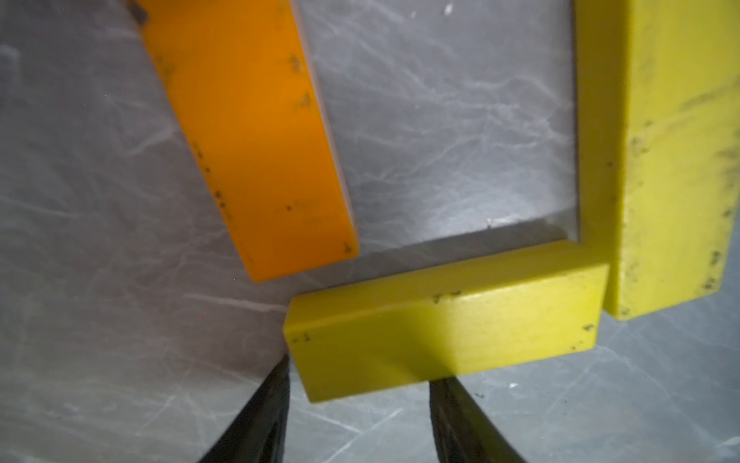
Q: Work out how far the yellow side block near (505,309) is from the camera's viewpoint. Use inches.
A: 2.8 in.
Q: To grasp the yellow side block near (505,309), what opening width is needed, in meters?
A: 0.032 m.
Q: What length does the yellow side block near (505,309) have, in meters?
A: 0.089 m.
